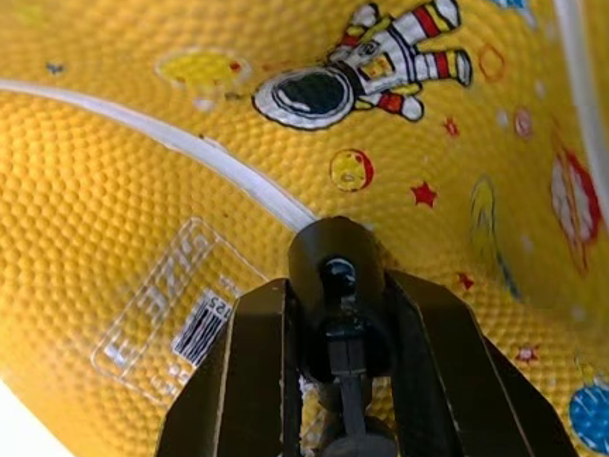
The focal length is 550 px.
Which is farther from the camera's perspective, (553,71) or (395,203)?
(395,203)

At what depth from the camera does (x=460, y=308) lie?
0.269 ft

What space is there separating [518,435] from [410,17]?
0.055 meters

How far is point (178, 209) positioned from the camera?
3.98 inches

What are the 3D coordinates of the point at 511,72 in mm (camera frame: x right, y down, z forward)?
(27, -20, 74)

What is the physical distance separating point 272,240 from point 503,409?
2.17 inches

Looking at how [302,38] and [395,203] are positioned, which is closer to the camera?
[302,38]

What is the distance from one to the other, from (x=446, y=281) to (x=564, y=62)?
5.0 cm

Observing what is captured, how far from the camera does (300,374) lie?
92 millimetres

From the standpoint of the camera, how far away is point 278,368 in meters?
0.070

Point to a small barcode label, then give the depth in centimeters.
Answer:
(203, 327), 10.3 centimeters

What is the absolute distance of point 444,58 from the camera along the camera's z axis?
0.080 m

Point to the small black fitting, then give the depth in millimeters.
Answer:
(334, 271), 94 millimeters

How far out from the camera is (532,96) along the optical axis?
0.072 metres

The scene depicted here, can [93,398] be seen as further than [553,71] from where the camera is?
Yes

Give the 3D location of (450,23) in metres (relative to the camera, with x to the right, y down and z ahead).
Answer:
(0.019, -0.027, 0.075)

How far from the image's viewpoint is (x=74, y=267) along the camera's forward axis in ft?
0.304

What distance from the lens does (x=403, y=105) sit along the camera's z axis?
9.0 cm

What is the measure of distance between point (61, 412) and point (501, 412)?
0.073 meters
